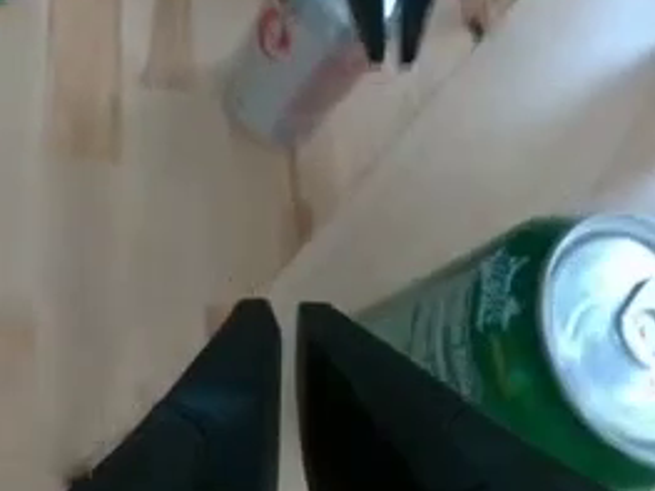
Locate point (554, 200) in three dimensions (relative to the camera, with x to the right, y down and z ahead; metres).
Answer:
(0.093, -0.019, 0.352)

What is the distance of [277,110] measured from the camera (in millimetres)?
441

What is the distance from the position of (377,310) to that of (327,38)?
178 mm

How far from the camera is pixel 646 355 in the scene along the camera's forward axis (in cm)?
18.5

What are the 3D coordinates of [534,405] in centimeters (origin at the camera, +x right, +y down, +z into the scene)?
(4.3, 3.4, 18.1)

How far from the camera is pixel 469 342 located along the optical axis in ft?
0.63

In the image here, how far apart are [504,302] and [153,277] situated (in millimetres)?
267

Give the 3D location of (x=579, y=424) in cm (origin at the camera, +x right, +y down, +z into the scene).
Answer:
(5.1, 3.7, 17.6)

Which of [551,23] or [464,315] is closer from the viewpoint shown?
[464,315]

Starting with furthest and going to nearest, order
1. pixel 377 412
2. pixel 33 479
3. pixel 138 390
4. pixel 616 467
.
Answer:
1. pixel 138 390
2. pixel 33 479
3. pixel 616 467
4. pixel 377 412

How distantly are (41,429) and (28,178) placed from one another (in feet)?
0.42

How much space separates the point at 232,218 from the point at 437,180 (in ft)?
0.51

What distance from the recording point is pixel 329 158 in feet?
1.61

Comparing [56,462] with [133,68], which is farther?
[133,68]

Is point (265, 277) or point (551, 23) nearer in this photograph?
point (551, 23)

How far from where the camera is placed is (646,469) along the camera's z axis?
177mm

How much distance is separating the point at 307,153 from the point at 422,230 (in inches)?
7.07

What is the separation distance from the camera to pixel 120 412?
15.42 inches

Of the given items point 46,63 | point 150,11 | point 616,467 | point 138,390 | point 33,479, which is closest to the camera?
point 616,467

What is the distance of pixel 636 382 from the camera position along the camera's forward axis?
18.2 cm

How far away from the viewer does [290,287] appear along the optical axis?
0.29m

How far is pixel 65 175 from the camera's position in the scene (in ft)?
1.37

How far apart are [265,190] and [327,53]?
104 millimetres
